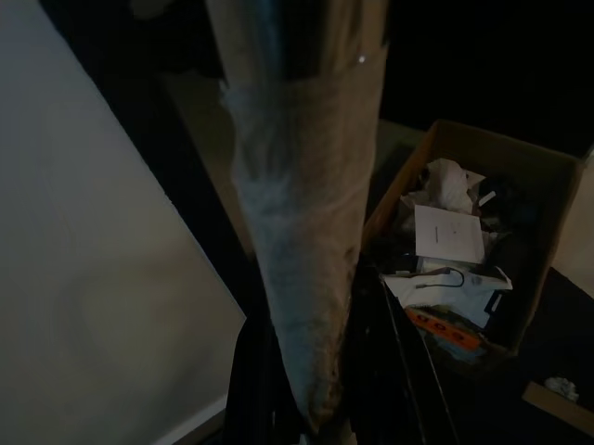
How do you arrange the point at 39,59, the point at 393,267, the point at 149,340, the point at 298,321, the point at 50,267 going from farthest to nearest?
1. the point at 393,267
2. the point at 149,340
3. the point at 50,267
4. the point at 39,59
5. the point at 298,321

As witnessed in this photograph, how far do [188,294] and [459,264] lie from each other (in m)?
0.44

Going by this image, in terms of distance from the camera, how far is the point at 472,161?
0.80 meters

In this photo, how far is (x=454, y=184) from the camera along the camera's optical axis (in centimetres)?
70.9

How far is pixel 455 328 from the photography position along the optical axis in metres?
0.55

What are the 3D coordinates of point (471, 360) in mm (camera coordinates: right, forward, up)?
(272, 583, -211)

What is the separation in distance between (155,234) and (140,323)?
0.12m

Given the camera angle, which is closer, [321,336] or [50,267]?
[321,336]

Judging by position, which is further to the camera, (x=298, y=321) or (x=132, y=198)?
(x=132, y=198)

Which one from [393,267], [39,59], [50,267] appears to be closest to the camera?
[39,59]

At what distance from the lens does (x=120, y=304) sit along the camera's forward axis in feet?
1.15

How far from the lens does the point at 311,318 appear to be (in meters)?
0.06

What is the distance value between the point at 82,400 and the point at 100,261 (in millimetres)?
216

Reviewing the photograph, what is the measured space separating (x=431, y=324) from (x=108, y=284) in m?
0.46

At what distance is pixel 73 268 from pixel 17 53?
0.17 meters

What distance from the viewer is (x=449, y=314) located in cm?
55.9

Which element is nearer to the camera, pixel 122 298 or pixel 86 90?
pixel 86 90

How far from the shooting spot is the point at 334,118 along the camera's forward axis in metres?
0.06

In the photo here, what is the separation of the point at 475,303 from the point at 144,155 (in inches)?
18.96

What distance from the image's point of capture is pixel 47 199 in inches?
9.82

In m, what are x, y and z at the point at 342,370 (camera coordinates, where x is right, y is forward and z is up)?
(0.008, 0.068, -0.026)

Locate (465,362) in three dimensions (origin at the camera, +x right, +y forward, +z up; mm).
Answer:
(270, 598, -221)

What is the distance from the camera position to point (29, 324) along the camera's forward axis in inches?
12.21
